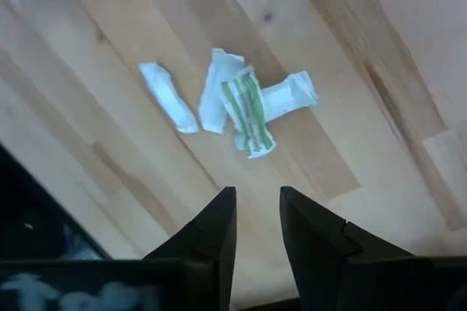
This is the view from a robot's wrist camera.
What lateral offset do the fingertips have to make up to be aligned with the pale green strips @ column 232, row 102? 15 mm left
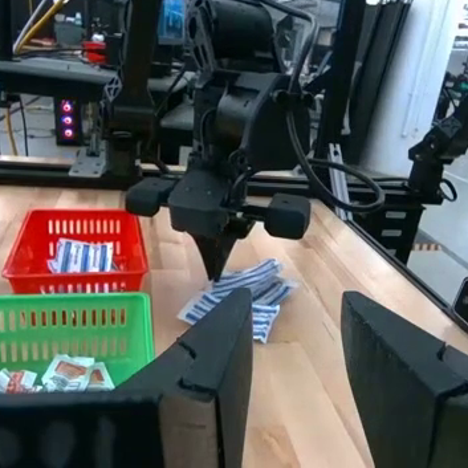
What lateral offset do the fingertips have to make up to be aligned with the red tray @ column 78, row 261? 191 mm left
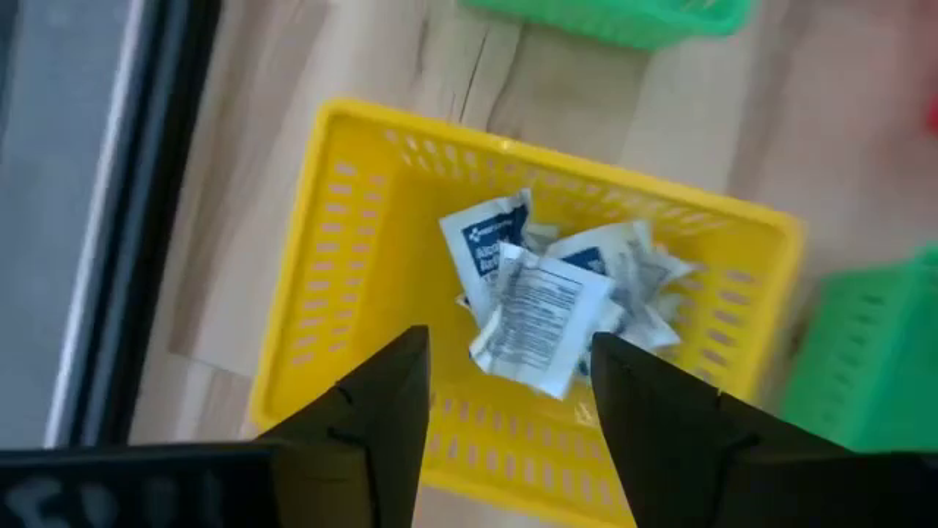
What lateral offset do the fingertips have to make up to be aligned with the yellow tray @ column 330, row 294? 65 mm left
